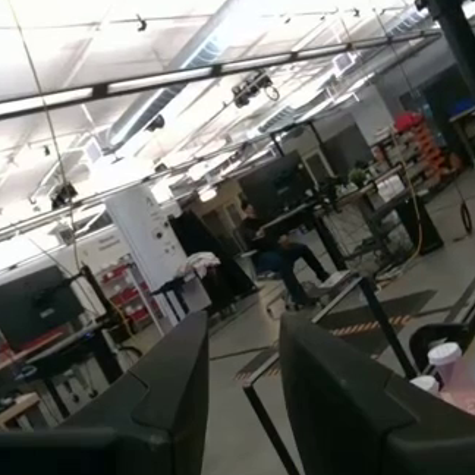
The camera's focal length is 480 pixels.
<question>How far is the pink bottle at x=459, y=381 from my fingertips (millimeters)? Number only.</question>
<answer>389</answer>
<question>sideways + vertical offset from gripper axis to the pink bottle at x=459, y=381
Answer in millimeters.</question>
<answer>right by 217 and down by 197</answer>
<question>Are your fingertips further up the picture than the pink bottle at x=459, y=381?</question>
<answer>yes</answer>
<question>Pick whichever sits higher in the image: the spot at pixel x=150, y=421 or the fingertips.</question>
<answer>the fingertips</answer>
